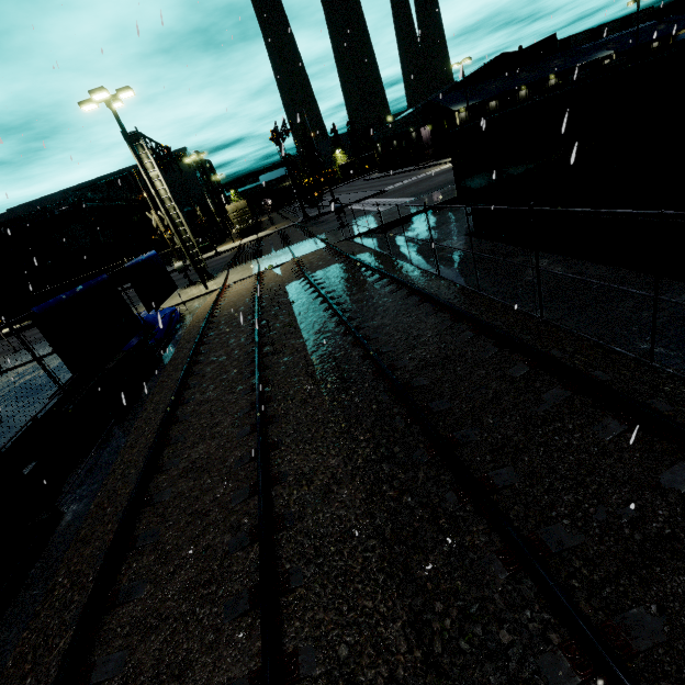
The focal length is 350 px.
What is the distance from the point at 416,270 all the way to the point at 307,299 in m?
3.87

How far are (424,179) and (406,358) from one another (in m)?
37.6

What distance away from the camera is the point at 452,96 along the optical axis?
4918 centimetres

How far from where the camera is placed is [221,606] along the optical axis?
145 inches

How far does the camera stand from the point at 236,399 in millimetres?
7610

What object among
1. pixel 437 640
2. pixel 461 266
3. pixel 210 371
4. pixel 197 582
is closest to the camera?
pixel 437 640

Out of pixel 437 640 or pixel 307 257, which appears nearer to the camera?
pixel 437 640

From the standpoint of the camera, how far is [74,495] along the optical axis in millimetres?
6696

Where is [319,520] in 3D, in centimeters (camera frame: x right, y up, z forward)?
(-27, -216, 425)

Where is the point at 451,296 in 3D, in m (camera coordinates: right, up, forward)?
(2.69, 1.13, 8.63)

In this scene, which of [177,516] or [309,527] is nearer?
[309,527]

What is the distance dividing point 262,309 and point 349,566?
1051cm

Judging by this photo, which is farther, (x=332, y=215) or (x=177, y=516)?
(x=332, y=215)

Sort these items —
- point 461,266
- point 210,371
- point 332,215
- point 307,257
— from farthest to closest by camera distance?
point 332,215 > point 307,257 > point 461,266 > point 210,371

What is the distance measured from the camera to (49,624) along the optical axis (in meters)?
4.26

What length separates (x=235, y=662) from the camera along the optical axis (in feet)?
10.5

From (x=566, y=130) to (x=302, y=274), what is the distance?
1057 cm

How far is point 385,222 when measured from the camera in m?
21.0

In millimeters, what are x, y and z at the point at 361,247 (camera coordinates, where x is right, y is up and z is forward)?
(953, 4701, 17328)

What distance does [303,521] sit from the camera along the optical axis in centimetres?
427

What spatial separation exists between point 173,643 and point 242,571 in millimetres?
832

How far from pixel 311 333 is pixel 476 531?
6.97 meters

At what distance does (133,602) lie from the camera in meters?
4.08
